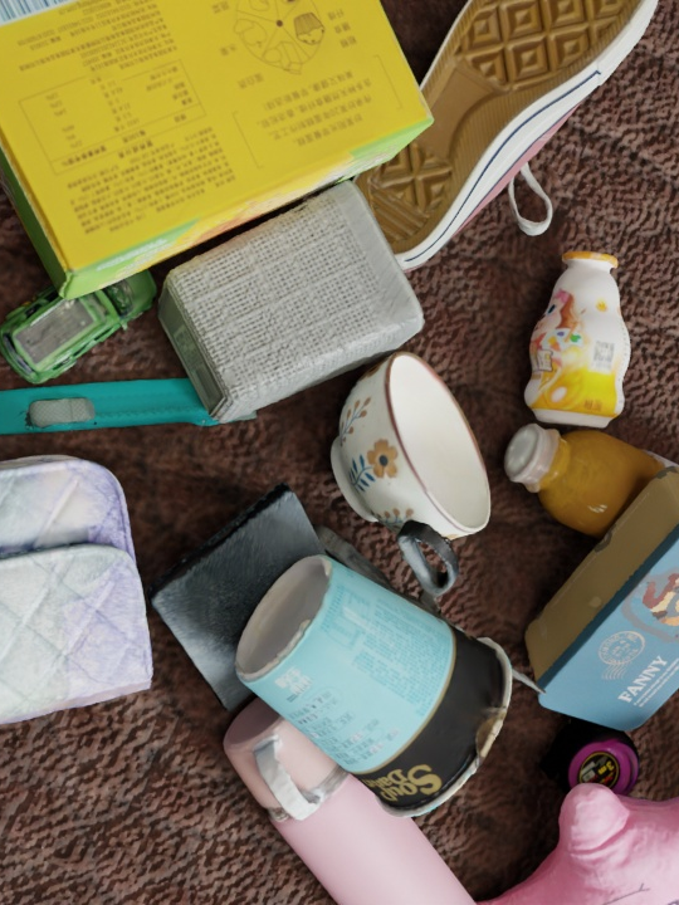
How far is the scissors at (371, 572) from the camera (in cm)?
67.9
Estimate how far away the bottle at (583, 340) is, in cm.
73.2
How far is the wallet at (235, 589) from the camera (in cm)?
64.8
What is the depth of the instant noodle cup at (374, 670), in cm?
62.2
